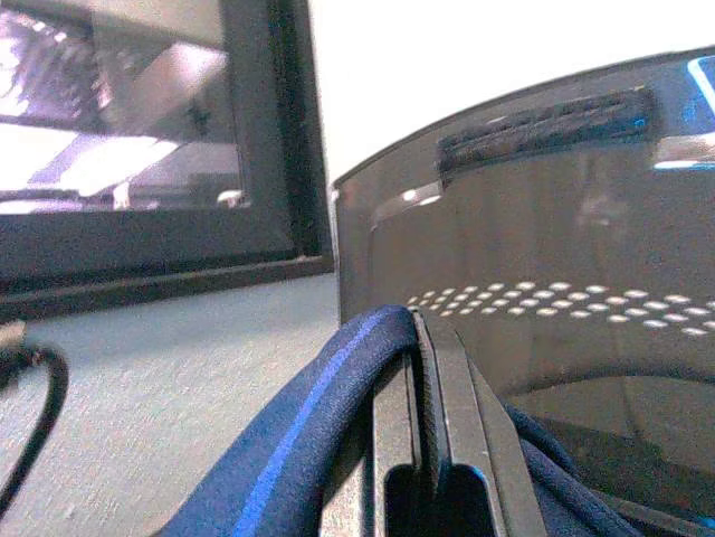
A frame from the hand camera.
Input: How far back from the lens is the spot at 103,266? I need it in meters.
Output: 0.50 m.
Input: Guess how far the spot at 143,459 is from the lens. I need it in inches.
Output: 19 in.
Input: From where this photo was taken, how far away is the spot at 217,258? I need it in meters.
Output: 0.59 m.
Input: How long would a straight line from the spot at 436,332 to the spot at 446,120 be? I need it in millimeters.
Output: 345 mm.
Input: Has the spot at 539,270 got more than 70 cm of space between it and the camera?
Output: No.
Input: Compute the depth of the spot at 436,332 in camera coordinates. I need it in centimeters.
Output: 9 cm.
